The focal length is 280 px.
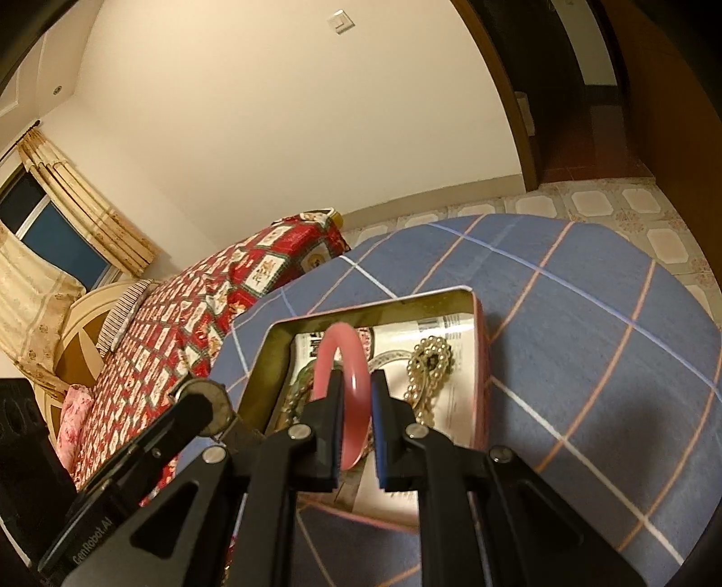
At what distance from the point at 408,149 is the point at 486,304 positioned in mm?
1181

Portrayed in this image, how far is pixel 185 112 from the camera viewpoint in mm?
1108

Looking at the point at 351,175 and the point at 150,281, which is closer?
the point at 351,175

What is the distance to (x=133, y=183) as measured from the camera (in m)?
1.517

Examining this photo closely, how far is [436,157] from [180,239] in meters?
2.028

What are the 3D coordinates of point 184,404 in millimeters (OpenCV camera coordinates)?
(-81, 46, 109)

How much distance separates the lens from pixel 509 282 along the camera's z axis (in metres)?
0.195

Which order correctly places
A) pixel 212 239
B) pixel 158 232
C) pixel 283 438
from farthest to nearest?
pixel 212 239 > pixel 158 232 > pixel 283 438

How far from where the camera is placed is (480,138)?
0.947 meters

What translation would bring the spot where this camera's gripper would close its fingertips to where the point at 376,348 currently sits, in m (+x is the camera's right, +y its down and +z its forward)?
(0.019, -0.002, 0.106)

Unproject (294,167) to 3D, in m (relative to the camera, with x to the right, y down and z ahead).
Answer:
(-0.320, -0.774, 1.355)

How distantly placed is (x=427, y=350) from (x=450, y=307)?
3.7cm

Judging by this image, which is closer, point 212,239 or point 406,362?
point 406,362

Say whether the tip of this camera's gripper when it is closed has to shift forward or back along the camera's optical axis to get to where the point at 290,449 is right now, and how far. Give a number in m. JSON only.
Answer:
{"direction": "back", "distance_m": 0.060}

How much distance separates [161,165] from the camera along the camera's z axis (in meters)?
1.490

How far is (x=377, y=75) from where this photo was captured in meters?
0.838

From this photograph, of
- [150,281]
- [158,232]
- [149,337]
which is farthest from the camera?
[158,232]

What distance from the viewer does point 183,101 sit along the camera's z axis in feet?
3.418

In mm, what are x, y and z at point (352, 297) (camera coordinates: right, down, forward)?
(-1, -12, 291)

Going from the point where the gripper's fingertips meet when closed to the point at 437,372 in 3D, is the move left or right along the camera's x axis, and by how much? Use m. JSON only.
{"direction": "right", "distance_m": 0.060}

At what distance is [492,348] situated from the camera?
0.592ft

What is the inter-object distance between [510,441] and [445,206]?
137.2cm

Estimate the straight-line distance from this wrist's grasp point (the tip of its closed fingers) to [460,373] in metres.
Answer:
0.092

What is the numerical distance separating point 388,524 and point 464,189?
4.555 feet

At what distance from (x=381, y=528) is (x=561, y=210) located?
4.255 ft

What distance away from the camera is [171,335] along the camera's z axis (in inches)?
24.51

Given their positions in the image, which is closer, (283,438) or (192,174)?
(283,438)
